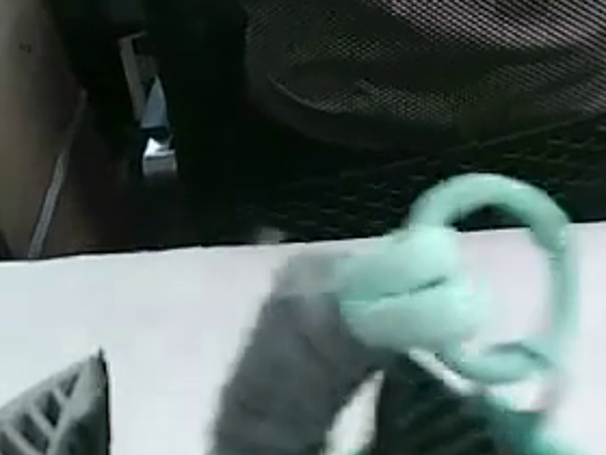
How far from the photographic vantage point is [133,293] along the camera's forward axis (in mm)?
457

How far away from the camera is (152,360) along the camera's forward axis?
423 mm

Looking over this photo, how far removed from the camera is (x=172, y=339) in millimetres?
431

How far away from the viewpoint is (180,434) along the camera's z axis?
15.33 inches

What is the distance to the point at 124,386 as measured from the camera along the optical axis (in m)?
0.41

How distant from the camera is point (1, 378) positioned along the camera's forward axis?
0.43 meters

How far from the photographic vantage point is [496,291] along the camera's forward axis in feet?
1.40
